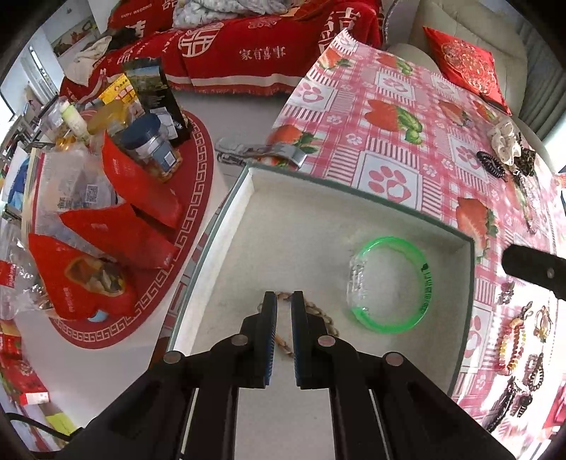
<question>For the point at (378, 215) and the round red mat at (188, 219), which is farther from the camera?</question>
<answer>The round red mat at (188, 219).</answer>
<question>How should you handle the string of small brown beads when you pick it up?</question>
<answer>Pinch it gently, without pulling.</answer>
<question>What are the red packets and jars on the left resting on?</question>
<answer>They are on a round red mat with a patterned border.</answer>
<question>I want to know how far the open white tray at (283, 219) is from the camera.</question>
<answer>7.1 inches.</answer>
<question>In this picture, how far from the camera is the point at (167, 266)?</question>
<answer>14.6 inches.</answer>
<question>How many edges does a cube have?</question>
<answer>Twelve edges.</answer>
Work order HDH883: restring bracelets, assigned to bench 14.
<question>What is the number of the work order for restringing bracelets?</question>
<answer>The work order number is HDH883.</answer>
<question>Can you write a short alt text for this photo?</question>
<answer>A robot's gripper reaches over an open white box with a beaded bracelet and a ring-shaped item inside, on a patterned tablecloth.</answer>
<question>camera to the point at (428, 137) distance pls</question>
<answer>8.9 inches.</answer>
